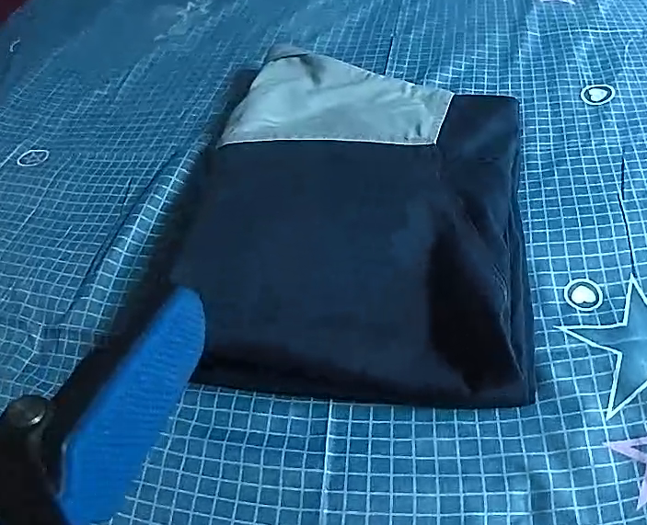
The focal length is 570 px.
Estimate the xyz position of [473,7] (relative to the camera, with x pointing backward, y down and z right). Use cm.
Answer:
(-65.8, -32.7, 18.9)

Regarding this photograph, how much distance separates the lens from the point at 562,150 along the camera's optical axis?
0.467 m

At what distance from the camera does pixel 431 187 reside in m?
0.407

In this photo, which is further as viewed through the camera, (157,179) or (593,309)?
(157,179)

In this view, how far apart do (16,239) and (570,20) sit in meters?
0.682

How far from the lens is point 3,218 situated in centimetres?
53.5

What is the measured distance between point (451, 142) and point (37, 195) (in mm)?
428

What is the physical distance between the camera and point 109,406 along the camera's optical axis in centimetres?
8.9

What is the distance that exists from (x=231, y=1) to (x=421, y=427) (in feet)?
2.254

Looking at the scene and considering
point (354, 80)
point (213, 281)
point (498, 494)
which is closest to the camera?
point (498, 494)

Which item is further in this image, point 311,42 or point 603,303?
point 311,42

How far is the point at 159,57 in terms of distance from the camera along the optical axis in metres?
0.700

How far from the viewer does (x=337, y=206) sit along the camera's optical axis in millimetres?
410

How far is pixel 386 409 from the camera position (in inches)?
13.85

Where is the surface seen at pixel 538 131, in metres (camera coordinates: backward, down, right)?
(-0.489, -0.120, 0.200)

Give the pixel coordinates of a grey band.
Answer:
(339, 106)

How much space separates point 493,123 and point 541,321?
18.3 cm

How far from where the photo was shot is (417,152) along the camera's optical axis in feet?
1.437
